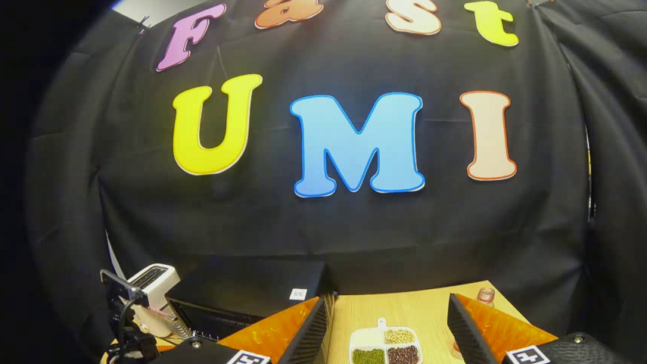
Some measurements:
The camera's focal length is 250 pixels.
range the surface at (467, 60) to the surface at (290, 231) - 758 millimeters
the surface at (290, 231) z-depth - 645 millimeters
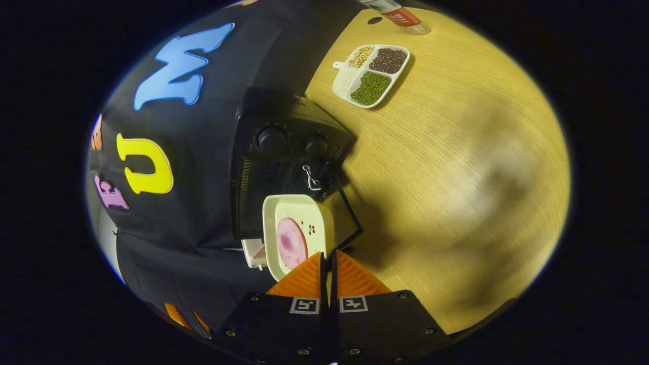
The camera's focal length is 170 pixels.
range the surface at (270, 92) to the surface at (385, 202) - 342 millimeters
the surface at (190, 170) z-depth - 429 millimeters
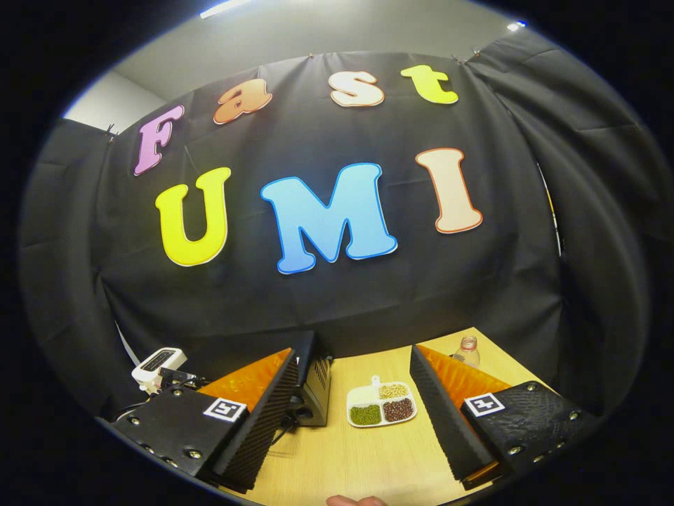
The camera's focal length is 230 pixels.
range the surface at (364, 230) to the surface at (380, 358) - 446 millimeters
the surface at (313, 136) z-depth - 579 millimeters
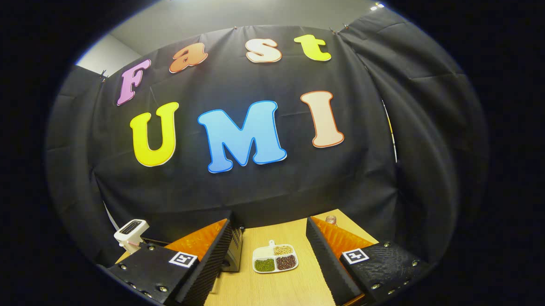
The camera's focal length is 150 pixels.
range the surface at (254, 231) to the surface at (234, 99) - 690 millimeters
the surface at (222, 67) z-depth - 570 millimeters
